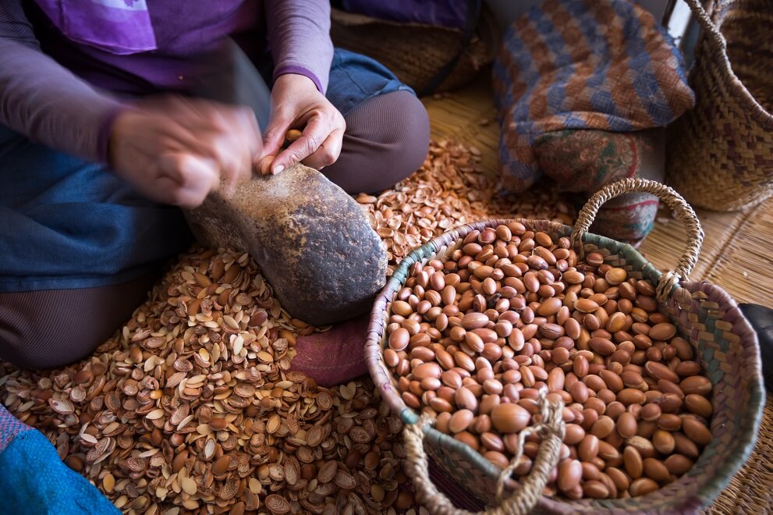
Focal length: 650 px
Input: Give an estimate of the distance between the large grinding stone at [299, 241] and the basket handle at [669, 202]. Use a full sentence.
Output: Measured in 3D, the distance from the large grinding stone at [299, 241] to the basket handle at [669, 202] is 14.0 inches.
Input: How far off is the basket handle at [669, 202] from whoever took this picture? Use a full sentence.
Output: Seen from the camera, the basket handle at [669, 202] lies at a depth of 24.5 inches.
Input: Estimate depth: the large grinding stone. Use a full sentence.
Output: By my estimate, the large grinding stone is 24.8 inches from the camera.
Input: depth of the spot at [76, 307]
Use a full sentence.
Output: Along the camera's viewing axis, the spot at [76, 307] is 27.3 inches out.
Input: Give me the range from the camera to the spot at [375, 167]. Use a full sentence.
Output: From the lens, the spot at [375, 167] is about 31.1 inches away.
